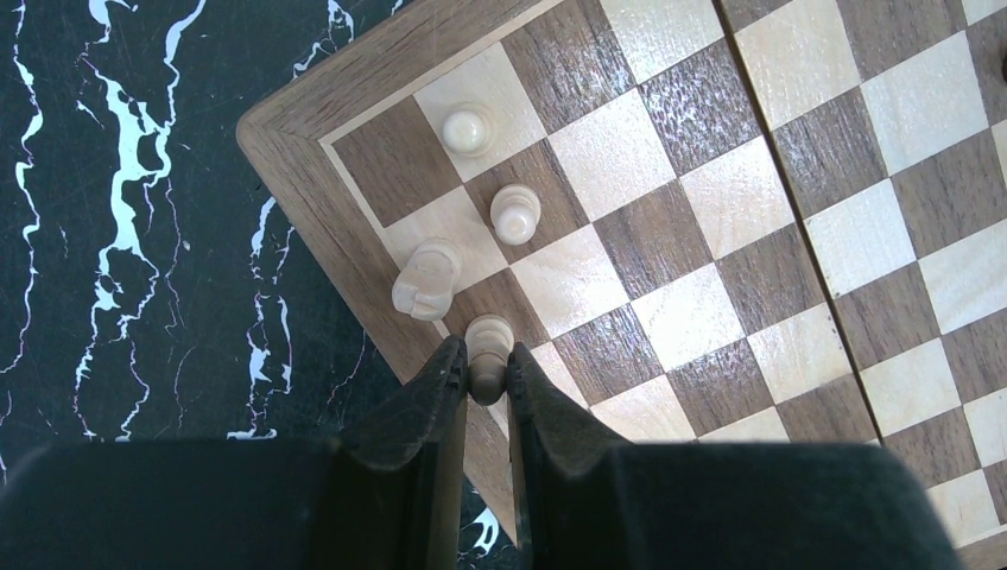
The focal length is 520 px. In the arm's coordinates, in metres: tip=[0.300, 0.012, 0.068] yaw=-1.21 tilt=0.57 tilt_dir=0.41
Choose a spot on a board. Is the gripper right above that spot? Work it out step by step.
Board: pixel (753, 279)
Where the gripper would land: (487, 333)
Offset right in the picture ≈ 0.087 m
Offset up in the picture ≈ 0.014 m
Picture right, in the arm's axes = (cos(yaw), sin(yaw)) = (cos(-1.21), sin(-1.21)) = (0.353, -0.936)
Picture up, in the arm's axes = (-sin(yaw), cos(yaw)) = (0.936, 0.353)
Move = offset right × picture right + offset up × picture up = 0.087 × (0.353, -0.936) + 0.014 × (0.936, 0.353) = (0.044, -0.076) m
New position = tip + move = (0.300, 0.012) + (0.044, -0.076) = (0.344, -0.064) m
Length of the move = √(0.044² + (-0.076)²) = 0.088 m
Lined up (within 0.02 m)? 0.088 ≥ 0.02, so no
